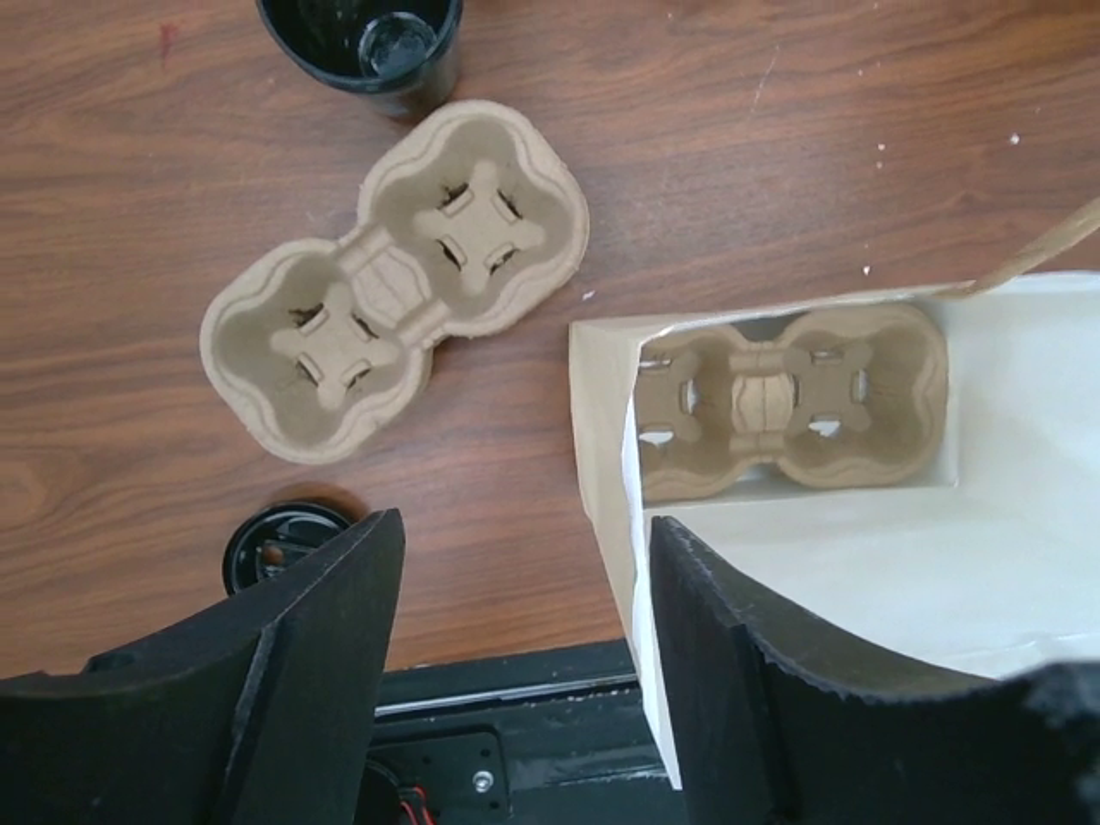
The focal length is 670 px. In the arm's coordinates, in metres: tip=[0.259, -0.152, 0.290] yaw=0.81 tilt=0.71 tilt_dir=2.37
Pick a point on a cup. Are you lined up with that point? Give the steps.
Cup: pixel (387, 52)
Where the gripper would land, going straight down: (538, 400)
Gap right in the picture ≈ -0.086 m
Gap up in the picture ≈ 0.200 m
Picture right, in the arm's axes = (cos(yaw), sin(yaw)) = (cos(0.81), sin(0.81)) = (0.689, 0.724)
Picture up, in the arm's axes = (-sin(yaw), cos(yaw)) = (-0.724, 0.689)
Move = gap right · picture right + gap up · picture up = -0.086 · (0.689, 0.724) + 0.200 · (-0.724, 0.689) = (-0.204, 0.076) m
New position = tip + move = (0.259, -0.152) + (-0.204, 0.076) = (0.055, -0.076) m
Length of the move = √((-0.204)² + 0.076²) = 0.218 m
Lined up (within 0.02 m)? 0.218 ≥ 0.02, so no
